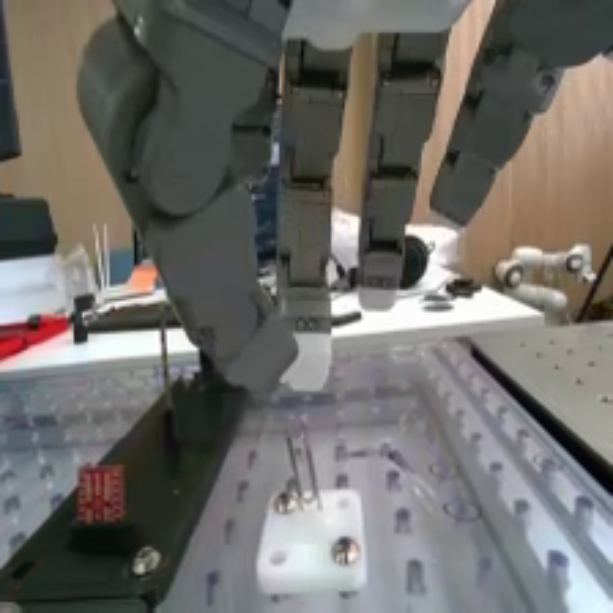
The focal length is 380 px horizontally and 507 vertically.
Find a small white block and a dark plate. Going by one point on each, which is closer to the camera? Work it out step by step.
Small white block: at (294, 554), depth ≈ 13.8 cm
Dark plate: at (165, 472), depth ≈ 19.3 cm
Depths: 13.8 < 19.3
Closer: small white block
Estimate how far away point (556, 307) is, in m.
2.224
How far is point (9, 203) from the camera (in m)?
1.117
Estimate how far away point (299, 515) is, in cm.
15.4
